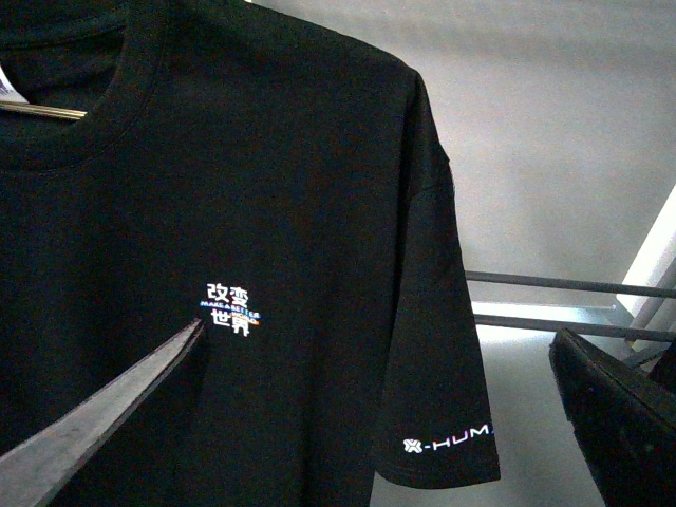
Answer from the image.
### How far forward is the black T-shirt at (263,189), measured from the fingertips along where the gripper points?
The black T-shirt at (263,189): 16.4 centimeters.

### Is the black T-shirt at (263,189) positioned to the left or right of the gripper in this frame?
I'd say left.

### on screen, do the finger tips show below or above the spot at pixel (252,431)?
In the picture, the finger tips are above the spot at pixel (252,431).

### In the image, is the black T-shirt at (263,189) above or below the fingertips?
The black T-shirt at (263,189) appears above the fingertips in the image.

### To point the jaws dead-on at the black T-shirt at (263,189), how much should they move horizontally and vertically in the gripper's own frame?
Move 5.5 centimeters to the left and 2.4 centimeters down.

